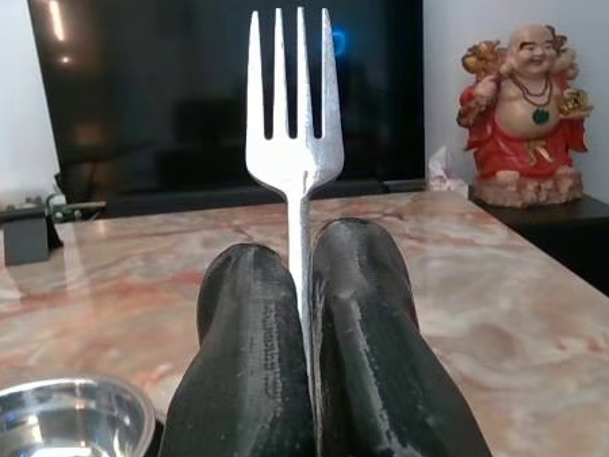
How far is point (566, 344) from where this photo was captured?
0.451 m

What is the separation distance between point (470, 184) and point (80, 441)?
4.557 ft

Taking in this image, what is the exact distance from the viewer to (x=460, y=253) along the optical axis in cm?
67.4

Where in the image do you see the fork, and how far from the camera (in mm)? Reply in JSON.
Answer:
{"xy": [294, 160], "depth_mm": 123}

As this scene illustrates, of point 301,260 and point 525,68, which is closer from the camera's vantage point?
point 301,260

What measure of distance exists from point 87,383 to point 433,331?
0.290 m

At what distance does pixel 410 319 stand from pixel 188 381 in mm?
31

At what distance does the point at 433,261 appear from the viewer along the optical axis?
655mm

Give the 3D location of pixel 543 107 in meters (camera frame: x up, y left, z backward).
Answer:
(0.305, -0.599, -1.424)

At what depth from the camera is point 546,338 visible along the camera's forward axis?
46.2 cm

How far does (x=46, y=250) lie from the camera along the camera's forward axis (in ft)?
2.563

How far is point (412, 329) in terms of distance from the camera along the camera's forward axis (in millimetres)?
73

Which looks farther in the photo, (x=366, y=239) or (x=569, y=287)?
(x=569, y=287)

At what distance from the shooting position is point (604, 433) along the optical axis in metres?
0.345

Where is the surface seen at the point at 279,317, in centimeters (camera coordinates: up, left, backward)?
(-1.3, 0.4, -7.7)

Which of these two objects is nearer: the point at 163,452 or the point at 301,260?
the point at 163,452

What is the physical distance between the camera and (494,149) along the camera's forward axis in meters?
1.484

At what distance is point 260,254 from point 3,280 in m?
0.734
